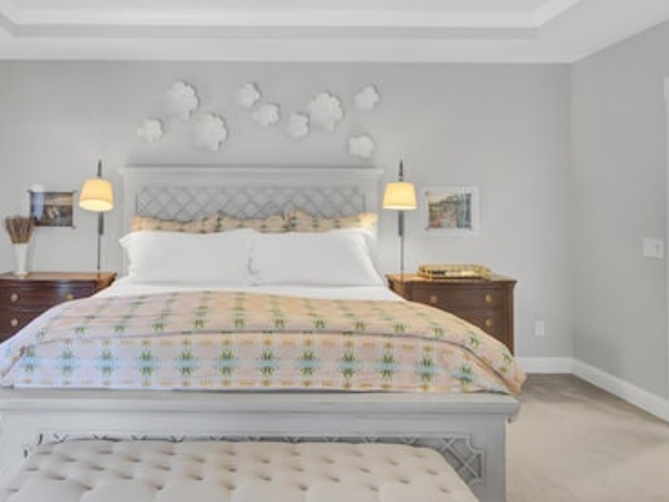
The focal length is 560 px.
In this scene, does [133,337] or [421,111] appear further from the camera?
[421,111]

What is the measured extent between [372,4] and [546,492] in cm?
324

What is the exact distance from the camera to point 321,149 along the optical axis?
4784 millimetres

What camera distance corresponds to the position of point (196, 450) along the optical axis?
211 centimetres

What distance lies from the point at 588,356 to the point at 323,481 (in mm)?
3708

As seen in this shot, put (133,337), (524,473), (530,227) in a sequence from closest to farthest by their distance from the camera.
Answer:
(133,337), (524,473), (530,227)

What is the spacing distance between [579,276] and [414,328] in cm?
309

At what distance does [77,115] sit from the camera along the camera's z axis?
14.6ft

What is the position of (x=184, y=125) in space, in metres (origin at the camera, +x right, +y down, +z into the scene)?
(-1.29, -1.07, 4.57)

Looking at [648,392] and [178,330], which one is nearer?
[178,330]

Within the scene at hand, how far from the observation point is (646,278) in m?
4.35

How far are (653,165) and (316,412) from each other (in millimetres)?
3206

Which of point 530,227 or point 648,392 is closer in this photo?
point 648,392

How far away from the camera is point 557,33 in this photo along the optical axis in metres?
4.27

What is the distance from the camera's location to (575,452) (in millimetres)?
3530

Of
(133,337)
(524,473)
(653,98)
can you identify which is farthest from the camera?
(653,98)

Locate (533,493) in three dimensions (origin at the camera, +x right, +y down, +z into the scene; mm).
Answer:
(950, 1179, 2989)

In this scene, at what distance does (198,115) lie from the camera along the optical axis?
4575mm

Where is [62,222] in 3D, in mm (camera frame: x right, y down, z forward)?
(-2327, -246, 4481)

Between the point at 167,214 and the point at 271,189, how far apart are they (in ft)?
2.94

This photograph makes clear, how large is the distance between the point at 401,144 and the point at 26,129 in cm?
323

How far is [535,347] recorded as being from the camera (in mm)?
5165

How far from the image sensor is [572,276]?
17.0 feet
